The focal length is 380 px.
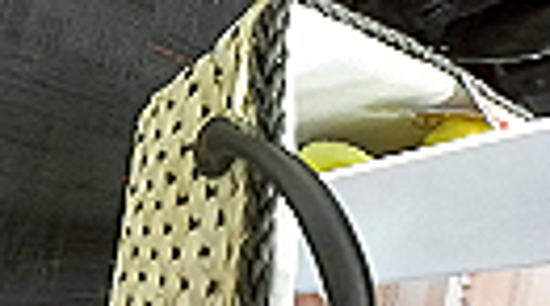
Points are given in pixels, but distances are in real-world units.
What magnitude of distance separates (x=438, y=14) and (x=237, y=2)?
597 mm

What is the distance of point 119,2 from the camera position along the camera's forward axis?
84.9 centimetres

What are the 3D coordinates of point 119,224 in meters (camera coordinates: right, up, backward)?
(-0.335, -0.154, -0.789)

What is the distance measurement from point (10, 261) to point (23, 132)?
24.4 centimetres

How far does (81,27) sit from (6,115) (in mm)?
244

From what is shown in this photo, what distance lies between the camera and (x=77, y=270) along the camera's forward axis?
729mm

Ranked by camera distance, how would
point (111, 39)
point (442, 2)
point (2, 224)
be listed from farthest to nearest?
point (442, 2), point (111, 39), point (2, 224)

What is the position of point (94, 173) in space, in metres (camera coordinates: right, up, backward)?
(-0.381, -0.044, -0.772)

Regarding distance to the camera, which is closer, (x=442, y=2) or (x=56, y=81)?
(x=56, y=81)

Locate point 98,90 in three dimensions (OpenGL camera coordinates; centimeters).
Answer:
(-38.1, 13.6, -79.7)

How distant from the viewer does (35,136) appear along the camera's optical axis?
70.6cm

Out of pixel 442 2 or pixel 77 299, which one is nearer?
pixel 77 299

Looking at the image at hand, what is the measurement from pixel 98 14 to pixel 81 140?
284 mm

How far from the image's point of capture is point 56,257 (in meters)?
0.707

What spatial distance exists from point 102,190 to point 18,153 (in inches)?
6.75

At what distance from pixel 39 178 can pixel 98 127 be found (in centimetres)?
15.5

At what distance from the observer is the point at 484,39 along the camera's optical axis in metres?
1.103

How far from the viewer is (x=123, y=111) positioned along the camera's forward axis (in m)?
0.829

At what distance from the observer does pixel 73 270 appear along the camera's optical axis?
72.5 cm

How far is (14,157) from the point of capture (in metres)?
0.678

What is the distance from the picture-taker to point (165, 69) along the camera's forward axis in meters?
0.908

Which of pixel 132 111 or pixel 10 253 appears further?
pixel 132 111

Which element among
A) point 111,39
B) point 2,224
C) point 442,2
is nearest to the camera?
point 2,224
